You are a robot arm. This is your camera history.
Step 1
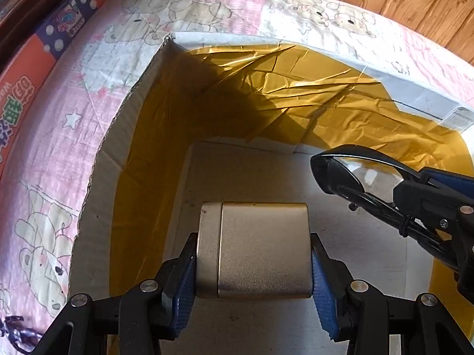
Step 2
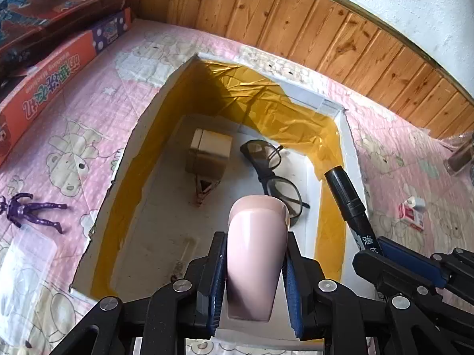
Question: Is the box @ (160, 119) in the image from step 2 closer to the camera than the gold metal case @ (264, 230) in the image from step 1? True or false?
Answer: False

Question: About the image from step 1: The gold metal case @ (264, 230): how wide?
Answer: 4.9 centimeters

